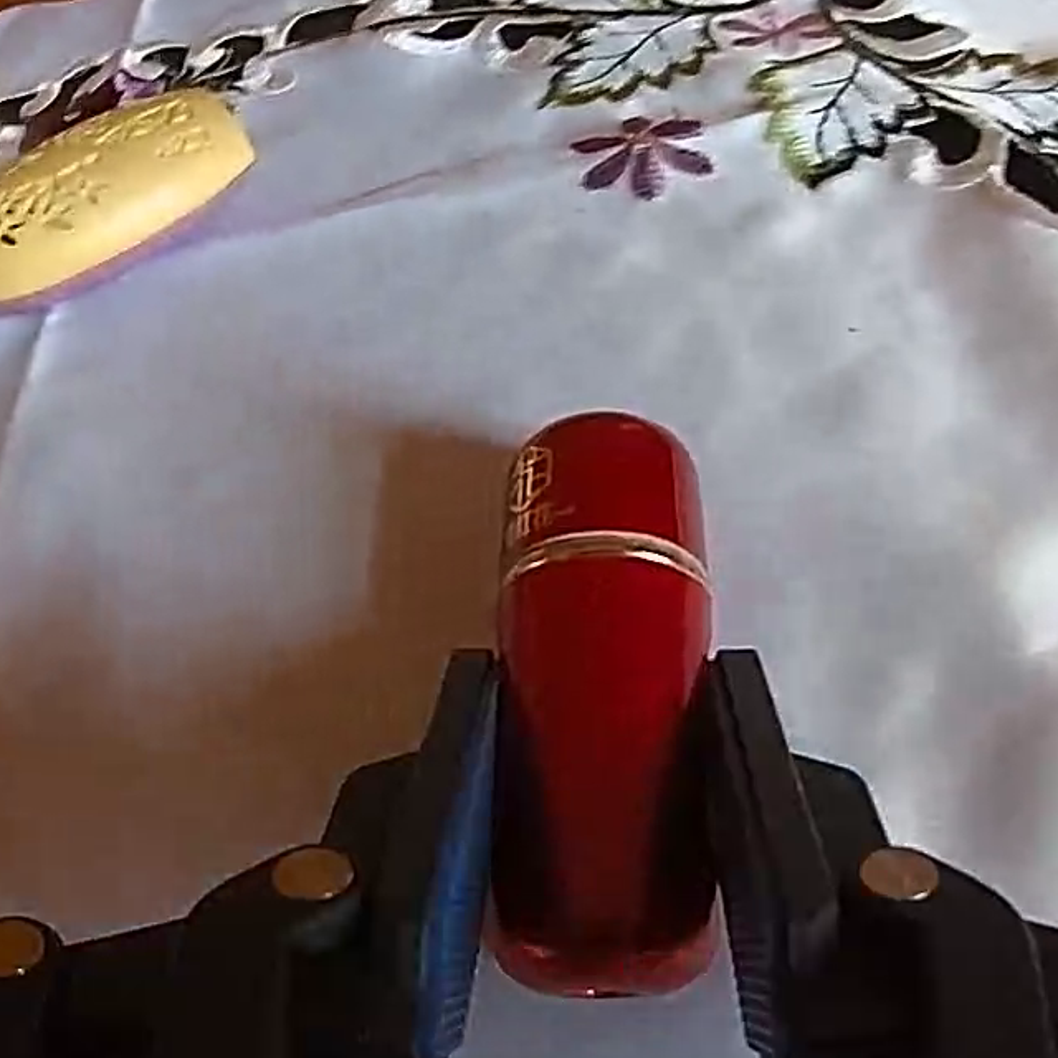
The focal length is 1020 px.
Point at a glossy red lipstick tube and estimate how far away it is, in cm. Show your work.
Position in the image: (605, 681)
Edges: (501, 701), (696, 708)
Size in pixels = √((696 − 501)² + (708 − 701)²) = 195 px
Real size ≈ 2.1 cm
Depth = focal length × real size ÷ size in pixels = 1020 × 2.1 ÷ 195 = 11.0 cm
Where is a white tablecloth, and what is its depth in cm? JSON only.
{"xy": [225, 581], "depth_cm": 14.7}
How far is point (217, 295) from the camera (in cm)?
19.2
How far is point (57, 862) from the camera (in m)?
0.116
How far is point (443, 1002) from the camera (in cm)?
7.3
